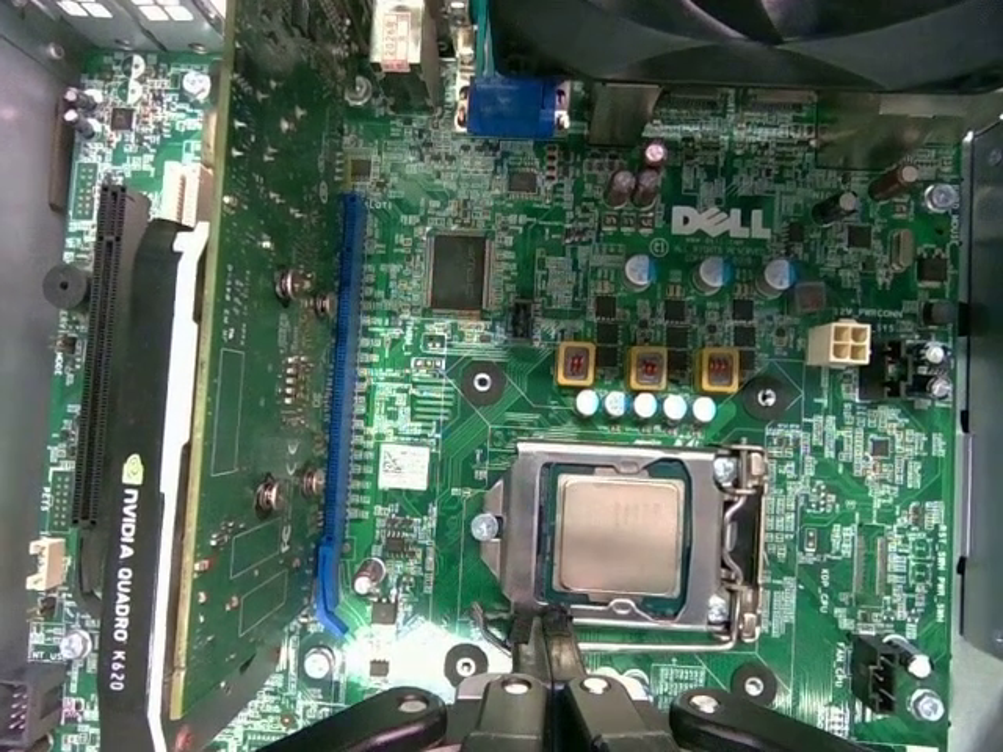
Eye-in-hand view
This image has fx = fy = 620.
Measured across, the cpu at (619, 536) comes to 3.2 centimetres.
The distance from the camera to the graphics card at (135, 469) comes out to 9.6 centimetres.
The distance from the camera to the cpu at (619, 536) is 15.8 centimetres.
